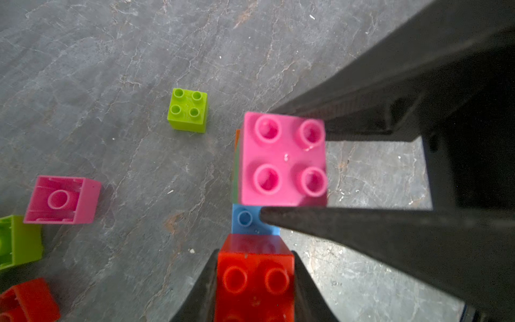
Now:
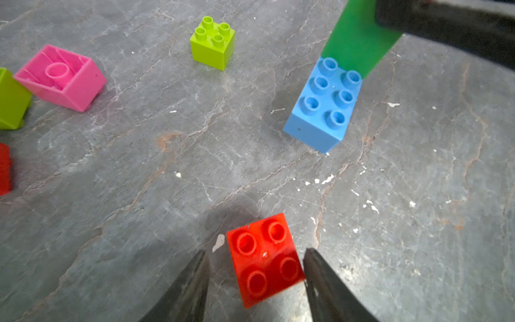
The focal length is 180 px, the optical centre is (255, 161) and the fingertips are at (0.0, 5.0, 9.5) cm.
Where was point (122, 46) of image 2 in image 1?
[101, 134]
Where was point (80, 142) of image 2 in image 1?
[100, 248]
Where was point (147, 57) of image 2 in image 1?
[129, 140]
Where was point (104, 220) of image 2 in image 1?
[145, 309]
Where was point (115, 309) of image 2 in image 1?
out of view
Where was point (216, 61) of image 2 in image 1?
[196, 129]
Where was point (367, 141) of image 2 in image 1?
[343, 166]
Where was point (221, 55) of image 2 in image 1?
[201, 125]
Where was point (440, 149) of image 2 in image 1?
[403, 154]
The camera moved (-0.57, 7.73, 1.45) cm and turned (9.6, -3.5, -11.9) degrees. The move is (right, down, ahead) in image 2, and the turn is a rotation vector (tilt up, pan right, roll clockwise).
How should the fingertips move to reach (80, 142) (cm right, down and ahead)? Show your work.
Match in image 1: (100, 248)
Lens distortion: small
Corrected for the turn = (100, 248) rotated by (-9.6, 3.5, 11.9) degrees = (89, 247)
Shift in y = 247 - 142 = 105 px
Pixels from centre = 247 - 161 = 86 px
Depth = (focal length * move down - pixels from centre * move ahead) / shift = (180 * 7.73 - 86 * 1.45) / 105 = (1391.4 - 124.7) / 105 = 1266.7 / 105 = 12.1 cm
Right of the camera = (x - centre x) * depth / focal length = (80 - 255) * 12.1 / 180 = -11.8 cm
Down from the camera = (y - centre y) * depth / focal length = (142 - 161) * 12.1 / 180 = -1.3 cm
From the fingertips = (right, down, depth) - fingertips = (-11.8, -1.3, 12.1) - (0.0, 5.0, 9.5) = (-11.8, -6.3, 2.6) cm
Would closing now pinch that exact spot? no
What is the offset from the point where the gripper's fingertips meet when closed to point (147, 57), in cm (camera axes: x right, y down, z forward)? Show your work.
Match in image 1: (129, 140)
Lens distortion: small
Corrected for the turn = (129, 140) rotated by (-9.6, 3.5, 11.9) degrees = (150, 147)
Shift in y = 147 - 57 = 90 px
Pixels from centre = 147 - 161 = -14 px
Depth = (focal length * move down - pixels from centre * move ahead) / shift = (180 * 7.73 - (-14) * 1.45) / 90 = (1391.4 - (-20.3)) / 90 = 1411.7 / 90 = 15.7 cm
Right of the camera: about -9.5 cm
Down from the camera: about -8.5 cm
From the fingertips = (right, down, depth) - fingertips = (-9.5, -8.5, 15.7) - (0.0, 5.0, 9.5) = (-9.5, -13.5, 6.2) cm
Would closing now pinch that exact spot? no
